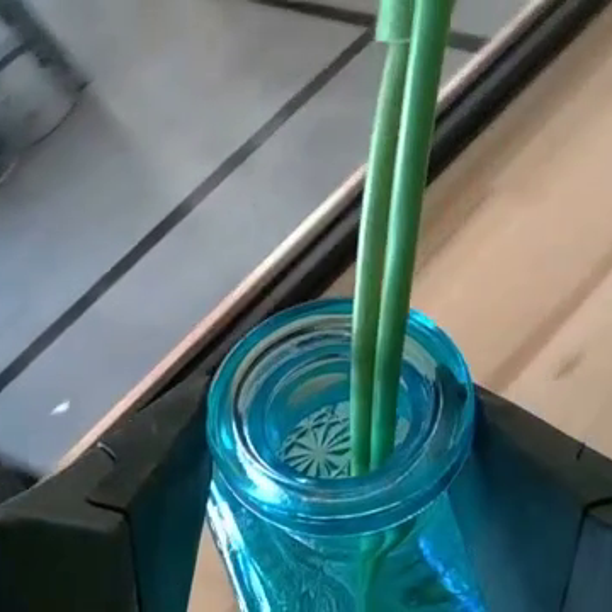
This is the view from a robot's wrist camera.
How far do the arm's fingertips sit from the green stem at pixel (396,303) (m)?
0.034 m away.

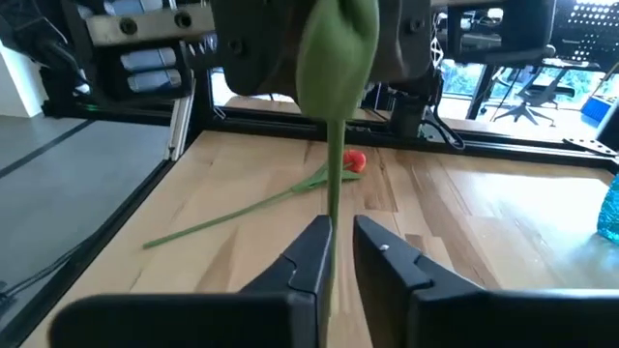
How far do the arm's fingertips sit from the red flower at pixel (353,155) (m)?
0.361 m away.

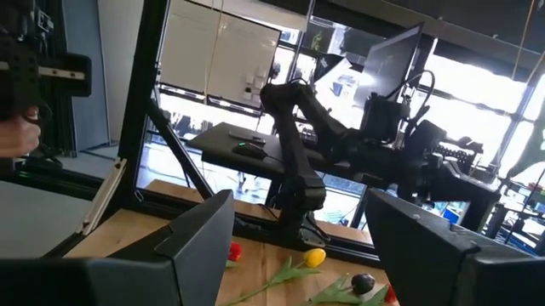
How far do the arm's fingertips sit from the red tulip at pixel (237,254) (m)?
0.439 m away.

